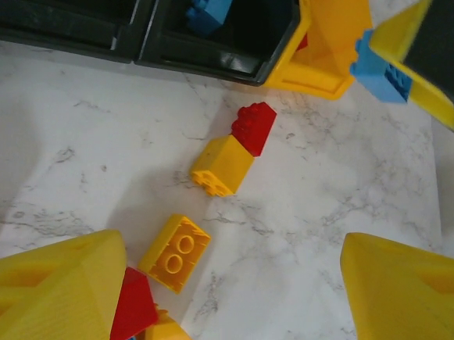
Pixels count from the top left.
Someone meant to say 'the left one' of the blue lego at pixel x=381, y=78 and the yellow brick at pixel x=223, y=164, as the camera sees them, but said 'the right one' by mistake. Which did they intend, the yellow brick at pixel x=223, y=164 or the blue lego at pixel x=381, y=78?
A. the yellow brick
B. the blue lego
A
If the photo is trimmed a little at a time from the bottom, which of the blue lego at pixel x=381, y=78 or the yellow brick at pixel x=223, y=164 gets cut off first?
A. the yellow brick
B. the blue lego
A
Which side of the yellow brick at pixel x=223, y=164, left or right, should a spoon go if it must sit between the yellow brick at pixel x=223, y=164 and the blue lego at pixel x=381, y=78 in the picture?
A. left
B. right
B
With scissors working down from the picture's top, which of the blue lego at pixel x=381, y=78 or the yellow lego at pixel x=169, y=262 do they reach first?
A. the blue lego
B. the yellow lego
A
